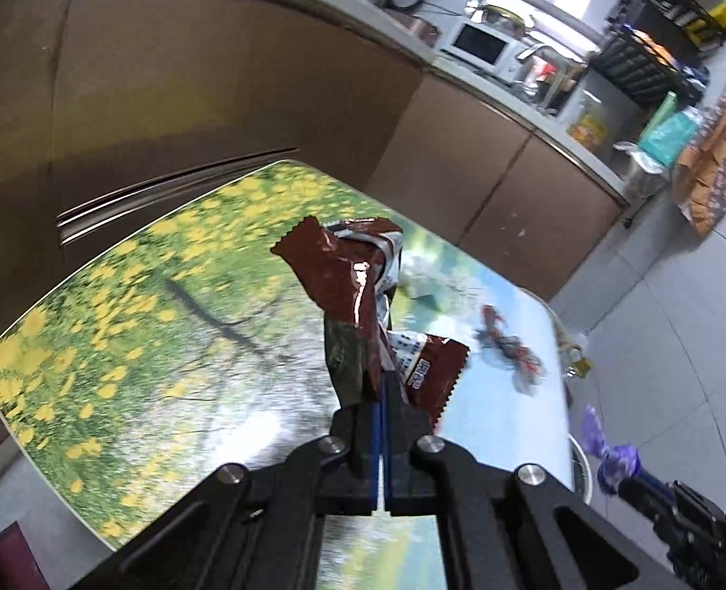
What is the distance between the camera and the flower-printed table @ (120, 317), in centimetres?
22.9 centimetres
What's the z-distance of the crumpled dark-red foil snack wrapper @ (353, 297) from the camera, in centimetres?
10.8 centimetres
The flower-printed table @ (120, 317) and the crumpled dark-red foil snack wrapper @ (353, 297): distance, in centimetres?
24.4 centimetres
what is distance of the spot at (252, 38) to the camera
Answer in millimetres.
368 millimetres
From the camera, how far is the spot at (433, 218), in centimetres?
127.3 centimetres
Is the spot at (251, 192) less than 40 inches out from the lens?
yes
